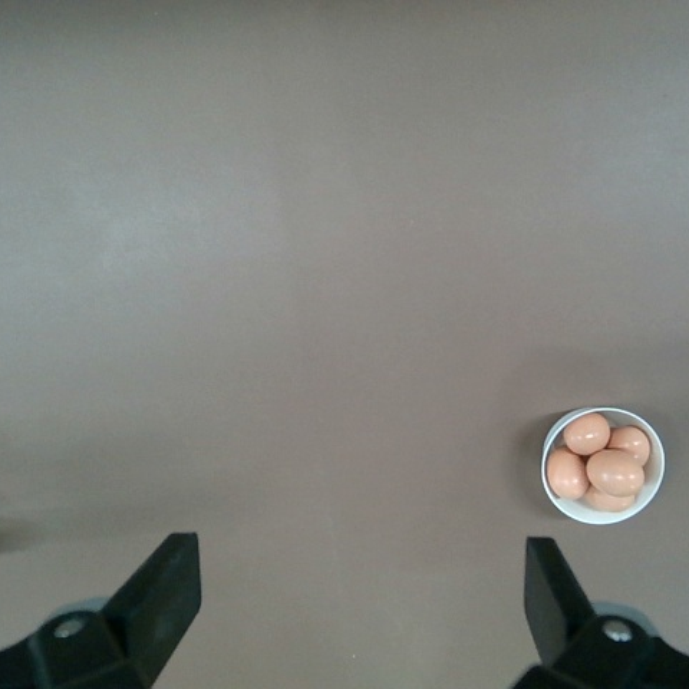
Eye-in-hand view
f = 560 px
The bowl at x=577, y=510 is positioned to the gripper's right.
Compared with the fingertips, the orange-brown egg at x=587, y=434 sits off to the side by nineteen centimetres right.
